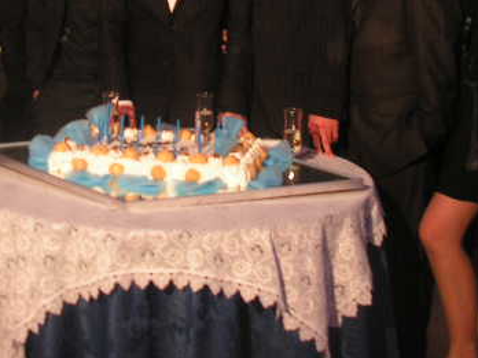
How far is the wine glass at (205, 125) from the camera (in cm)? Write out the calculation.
Endpoints: (203, 92), (203, 151)
Actual size ~ 16.3 cm
Size in the image = 151 - 92 = 59 px
Focal length ~ 1220 px
Distance from the camera = focal length * actual size / size in the image = 1220 * 16.3 / 59 = 337.1 cm
